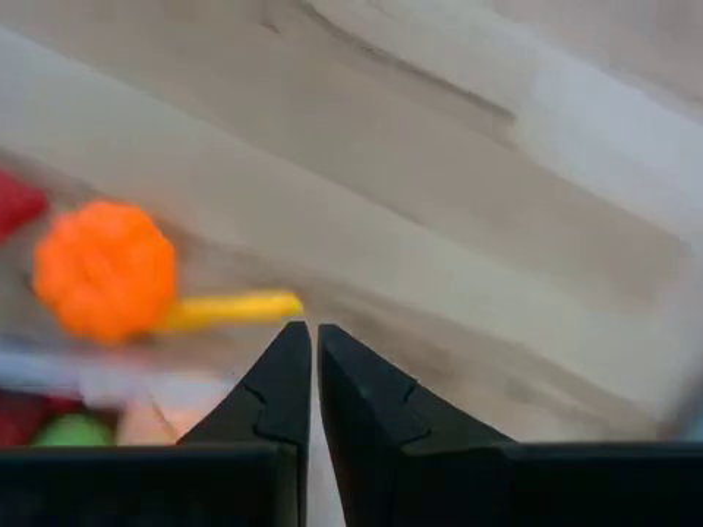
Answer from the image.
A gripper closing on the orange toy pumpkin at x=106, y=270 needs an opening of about 47 millimeters.
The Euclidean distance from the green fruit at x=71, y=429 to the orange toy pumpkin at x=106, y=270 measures 65 millimeters.
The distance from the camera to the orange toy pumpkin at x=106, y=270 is 171 millimeters.
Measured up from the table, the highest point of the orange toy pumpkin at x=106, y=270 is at 37 millimeters.
